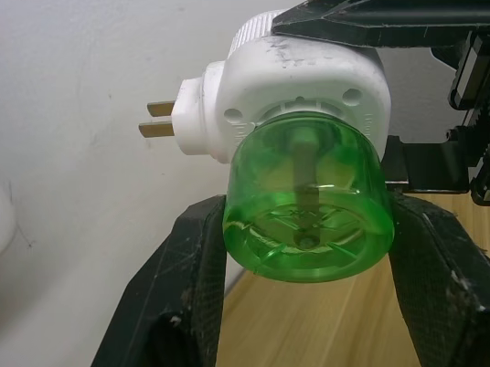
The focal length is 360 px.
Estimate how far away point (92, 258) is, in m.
0.172
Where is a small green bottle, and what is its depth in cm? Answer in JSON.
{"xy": [308, 219], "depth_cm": 7.9}
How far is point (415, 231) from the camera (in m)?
0.076
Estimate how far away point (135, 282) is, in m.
0.064
